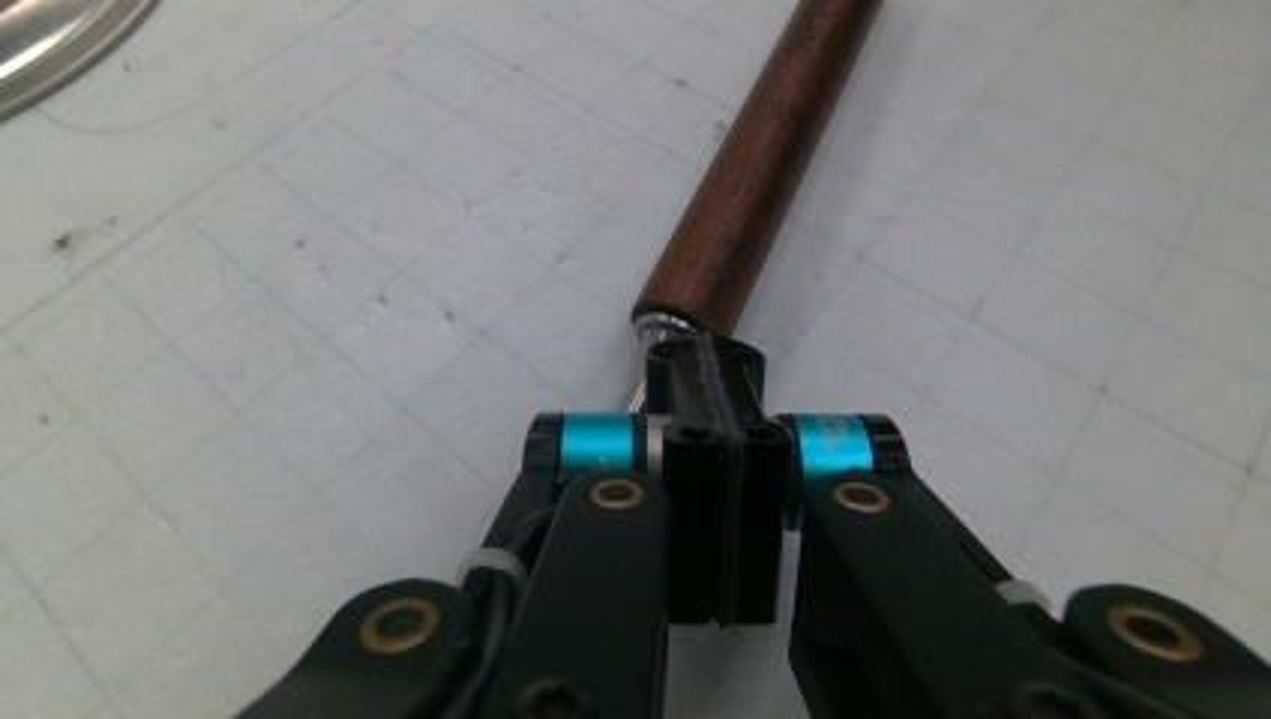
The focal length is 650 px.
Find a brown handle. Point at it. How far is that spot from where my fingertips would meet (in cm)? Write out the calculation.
Where the fingertips would meet: at (691, 402), depth ~ 11.4 cm
Brown handle: at (711, 259), depth ~ 11.3 cm
Forward = object depth - fingertip depth = 11.3 - 11.4 = -0.1 cm
Right of the fingertips ~ 0.4 cm
Down from the fingertips ~ -2.5 cm
Distance = sqrt(forward**2 + right**2 + down**2) = sqrt((-0.1)**2 + 0.4**2 + (-2.5)**2) = 2.5 cm
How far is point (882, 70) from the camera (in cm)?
15.7
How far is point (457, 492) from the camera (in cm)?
11.0
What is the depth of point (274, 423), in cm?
11.7
